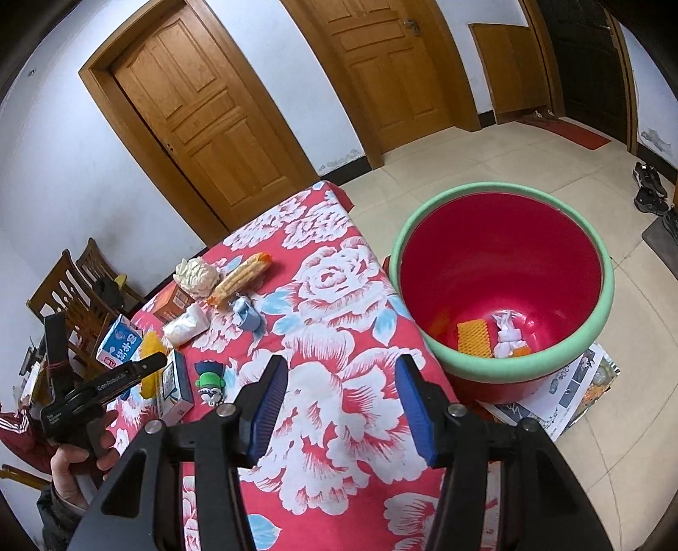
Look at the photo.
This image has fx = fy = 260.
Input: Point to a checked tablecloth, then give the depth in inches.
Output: I can't see the checked tablecloth here.
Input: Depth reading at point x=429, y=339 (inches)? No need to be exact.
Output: 8 inches
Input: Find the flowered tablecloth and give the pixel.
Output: x=335, y=297
